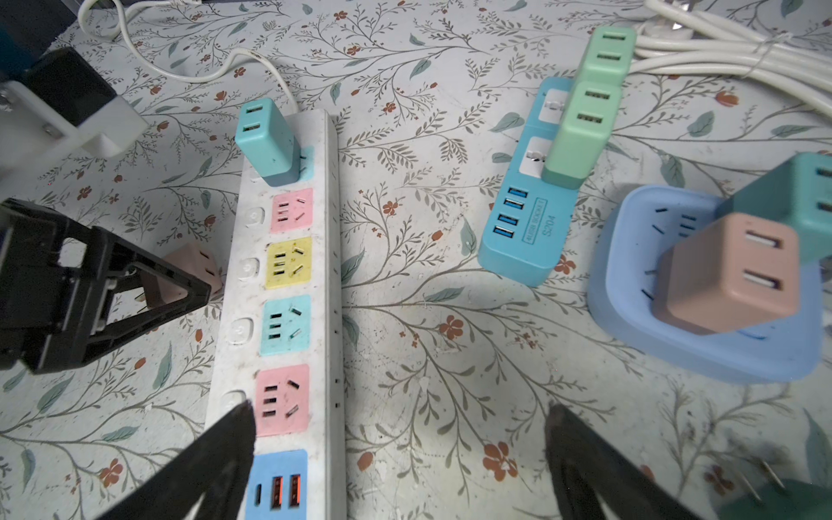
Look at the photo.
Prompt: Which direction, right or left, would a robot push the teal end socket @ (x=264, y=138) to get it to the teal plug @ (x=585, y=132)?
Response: Right

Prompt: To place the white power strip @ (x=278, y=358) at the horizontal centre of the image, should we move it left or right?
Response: Right

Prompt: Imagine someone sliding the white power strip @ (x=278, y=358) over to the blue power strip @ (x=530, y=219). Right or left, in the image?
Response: Right

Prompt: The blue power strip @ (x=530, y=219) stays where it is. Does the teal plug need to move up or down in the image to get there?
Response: Down

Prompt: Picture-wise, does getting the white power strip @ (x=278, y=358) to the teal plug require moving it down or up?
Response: Up

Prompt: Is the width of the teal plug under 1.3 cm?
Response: No

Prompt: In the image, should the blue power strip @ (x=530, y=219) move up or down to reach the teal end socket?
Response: Up

